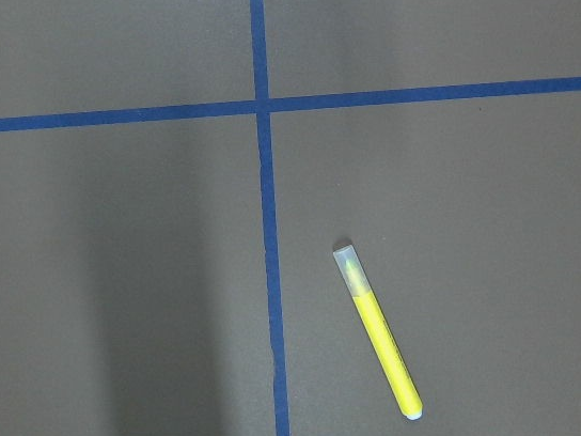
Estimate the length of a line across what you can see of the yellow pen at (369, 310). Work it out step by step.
Real span ≈ 13.8 cm
Opposite edges: (343, 248), (416, 418)
Apparent span = √((416 − 343)² + (418 − 248)²) = 185 px
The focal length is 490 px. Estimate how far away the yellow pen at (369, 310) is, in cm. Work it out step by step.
Depth = focal length × real span / apparent span = 490 × 13.8 / 185 = 36.6 cm
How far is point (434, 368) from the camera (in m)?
0.370
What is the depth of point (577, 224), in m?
0.366
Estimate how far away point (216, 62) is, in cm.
36.9
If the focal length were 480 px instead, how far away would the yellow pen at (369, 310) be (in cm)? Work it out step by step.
Depth = focal length × real span / apparent span = 480 × 13.8 / 185 = 35.8 cm
